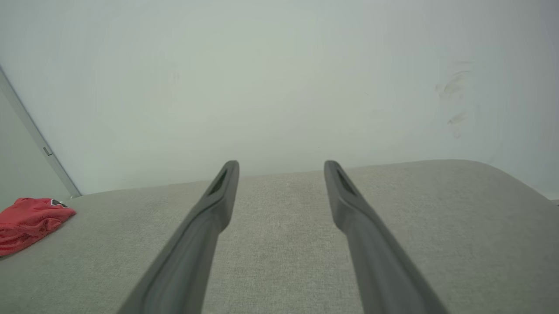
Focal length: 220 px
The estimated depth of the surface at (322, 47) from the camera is 21.0 in.
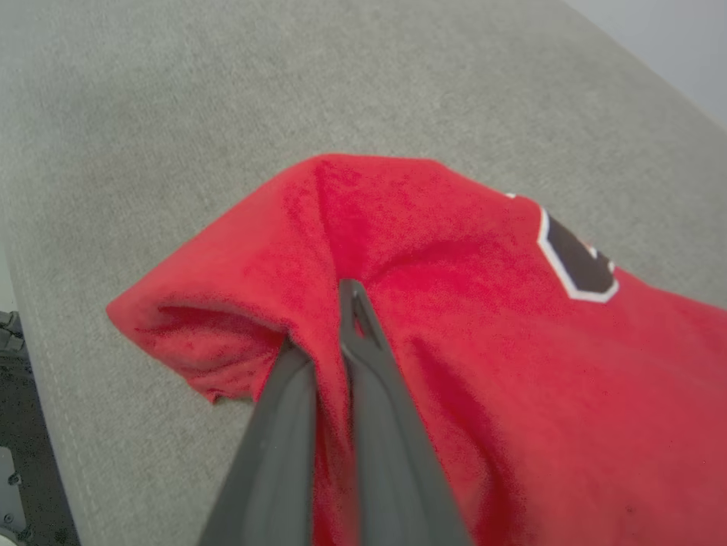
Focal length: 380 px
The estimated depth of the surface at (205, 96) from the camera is 8.5 in.
